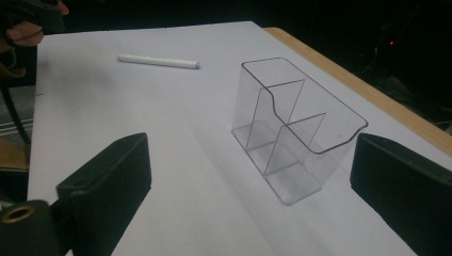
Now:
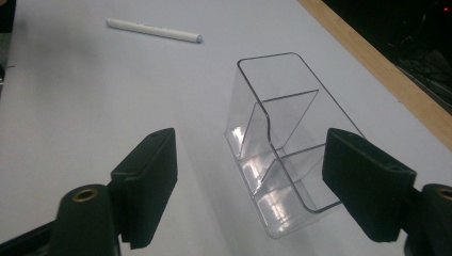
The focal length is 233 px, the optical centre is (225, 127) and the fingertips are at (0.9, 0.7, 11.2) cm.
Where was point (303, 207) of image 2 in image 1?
[310, 152]
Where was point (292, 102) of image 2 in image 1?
[287, 88]
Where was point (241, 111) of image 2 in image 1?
[247, 103]
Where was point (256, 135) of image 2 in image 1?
[263, 117]
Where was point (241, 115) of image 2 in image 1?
[247, 107]
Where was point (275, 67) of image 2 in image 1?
[269, 67]
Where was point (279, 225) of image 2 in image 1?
[291, 194]
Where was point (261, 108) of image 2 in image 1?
[266, 90]
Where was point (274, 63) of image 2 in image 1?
[268, 64]
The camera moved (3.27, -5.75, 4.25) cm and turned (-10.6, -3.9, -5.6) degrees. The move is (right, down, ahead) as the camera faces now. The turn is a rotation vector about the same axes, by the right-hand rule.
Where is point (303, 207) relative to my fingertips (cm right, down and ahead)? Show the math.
In image 1: (310, 152)
Lens distortion: small
Corrected for the turn = (310, 152) rotated by (10.6, 3.9, 5.6) degrees = (327, 118)
Shift in y = 118 - 207 = -89 px
Pixels from centre = 118 - 127 = -9 px
Depth = (focal length × move down - pixels from centre × move ahead) / shift = (233 × (-5.75) - (-9) × 4.25) / (-89) = (-1339.75 - (-38.25)) / (-89) = -1301.5 / (-89) = 14.6 cm
Right of the camera = (x - centre x) × depth / focal length = (303 - 225) × 14.6 / 233 = 4.9 cm
Down from the camera = (y - centre y) × depth / focal length = (207 - 127) × 14.6 / 233 = 5.0 cm
From the fingertips = (right, down, depth) - fingertips = (4.9, 5.0, 14.6) - (0.9, 0.7, 11.2) = (4.0, 4.3, 3.4) cm
Between the fingers? no
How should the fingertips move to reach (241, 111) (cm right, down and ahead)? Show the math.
In image 1: (247, 103)
Lens distortion: small
Corrected for the turn = (247, 103) rotated by (10.6, 3.9, 5.6) degrees = (269, 61)
Shift in y = 61 - 111 = -50 px
Pixels from centre = 61 - 127 = -66 px
Depth = (focal length × move down - pixels from centre × move ahead) / shift = (233 × (-5.75) - (-66) × 4.25) / (-50) = (-1339.75 - (-280.5)) / (-50) = -1059.25 / (-50) = 21.2 cm
Right of the camera = (x - centre x) × depth / focal length = (241 - 225) × 21.2 / 233 = 1.5 cm
Down from the camera = (y - centre y) × depth / focal length = (111 - 127) × 21.2 / 233 = -1.5 cm
From the fingertips = (right, down, depth) - fingertips = (1.5, -1.5, 21.2) - (0.9, 0.7, 11.2) = (0.6, -2.2, 10.0) cm
Between the fingers? no
